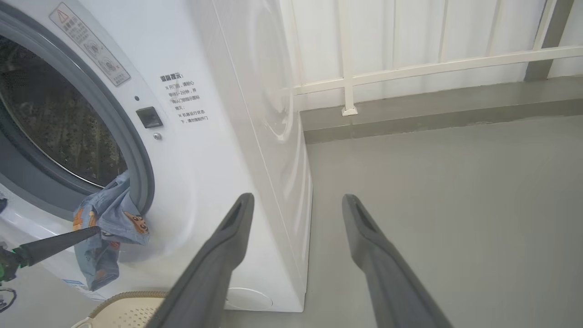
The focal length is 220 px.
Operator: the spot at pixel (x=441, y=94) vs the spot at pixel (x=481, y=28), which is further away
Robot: spot at pixel (x=441, y=94)
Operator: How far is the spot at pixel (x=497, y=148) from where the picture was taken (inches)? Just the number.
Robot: 31.0
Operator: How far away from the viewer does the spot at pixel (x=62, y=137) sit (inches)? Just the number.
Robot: 20.9
